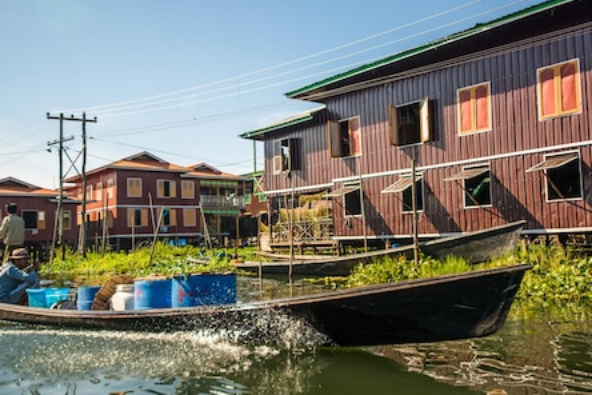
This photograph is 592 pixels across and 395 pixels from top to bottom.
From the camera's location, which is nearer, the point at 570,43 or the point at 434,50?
the point at 570,43

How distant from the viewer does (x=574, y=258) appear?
12.8 meters

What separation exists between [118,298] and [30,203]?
29523 millimetres

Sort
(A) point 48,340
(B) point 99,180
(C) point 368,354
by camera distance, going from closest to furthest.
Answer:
1. (C) point 368,354
2. (A) point 48,340
3. (B) point 99,180

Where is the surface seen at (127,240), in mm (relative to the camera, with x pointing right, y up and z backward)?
(-12354, -3197, -36763)

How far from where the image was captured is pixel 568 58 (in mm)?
12876

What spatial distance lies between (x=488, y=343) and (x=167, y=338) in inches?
188

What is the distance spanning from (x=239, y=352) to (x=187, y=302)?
57.9 inches

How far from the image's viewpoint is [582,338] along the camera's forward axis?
6.80m

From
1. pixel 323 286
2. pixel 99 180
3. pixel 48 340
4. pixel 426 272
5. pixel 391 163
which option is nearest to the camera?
pixel 48 340

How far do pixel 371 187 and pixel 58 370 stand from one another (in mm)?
12968

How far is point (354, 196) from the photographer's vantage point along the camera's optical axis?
18.7 metres

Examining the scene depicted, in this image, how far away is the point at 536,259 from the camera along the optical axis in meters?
11.9

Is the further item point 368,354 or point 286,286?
point 286,286

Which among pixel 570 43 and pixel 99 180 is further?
pixel 99 180

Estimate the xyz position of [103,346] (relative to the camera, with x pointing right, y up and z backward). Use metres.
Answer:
(-2.95, -2.28, -7.67)

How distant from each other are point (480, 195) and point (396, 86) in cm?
488

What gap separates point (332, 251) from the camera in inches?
779

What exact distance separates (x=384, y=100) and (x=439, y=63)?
2.46m

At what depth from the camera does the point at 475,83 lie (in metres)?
14.9

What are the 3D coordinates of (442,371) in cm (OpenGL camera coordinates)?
(172, -205, -565)

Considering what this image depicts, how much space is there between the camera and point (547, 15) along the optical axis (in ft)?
43.0

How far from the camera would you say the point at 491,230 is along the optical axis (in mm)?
12164
